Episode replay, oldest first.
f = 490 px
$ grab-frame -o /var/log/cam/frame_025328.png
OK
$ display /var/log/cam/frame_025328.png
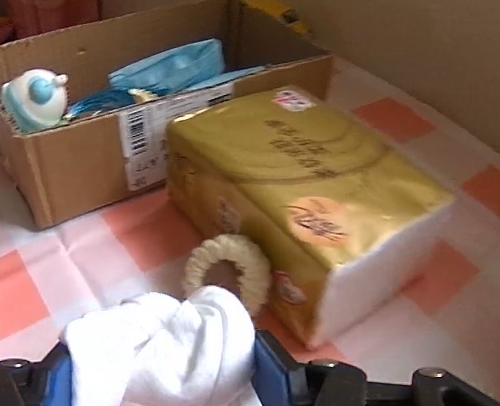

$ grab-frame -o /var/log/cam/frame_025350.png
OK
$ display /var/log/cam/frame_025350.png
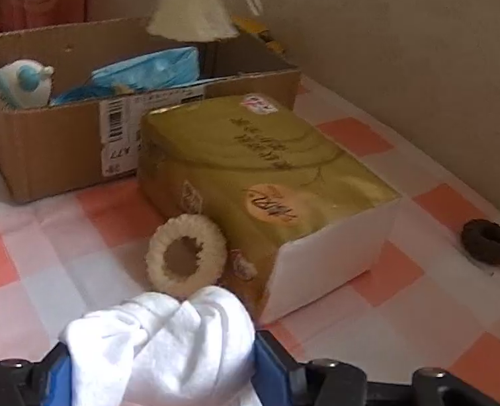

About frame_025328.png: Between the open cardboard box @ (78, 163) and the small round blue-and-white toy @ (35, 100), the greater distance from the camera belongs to the small round blue-and-white toy.
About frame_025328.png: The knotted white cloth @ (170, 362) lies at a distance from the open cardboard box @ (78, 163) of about 16cm.
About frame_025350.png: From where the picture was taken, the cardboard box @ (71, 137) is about 28cm away.
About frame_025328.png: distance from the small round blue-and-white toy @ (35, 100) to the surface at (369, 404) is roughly 29cm
